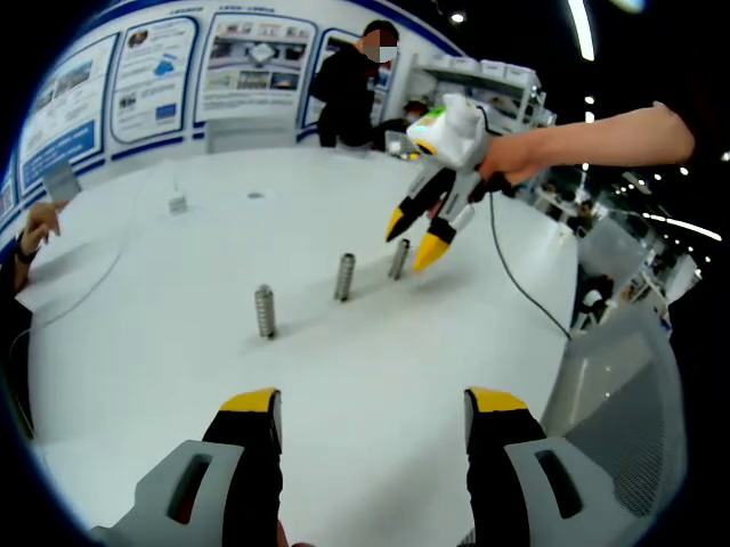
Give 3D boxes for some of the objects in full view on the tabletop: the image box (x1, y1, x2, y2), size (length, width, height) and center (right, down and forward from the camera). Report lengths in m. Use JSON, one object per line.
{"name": "metal spring", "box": [254, 285, 276, 338], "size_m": [0.014, 0.009, 0.058], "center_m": [-0.084, 0.037, 0.192]}

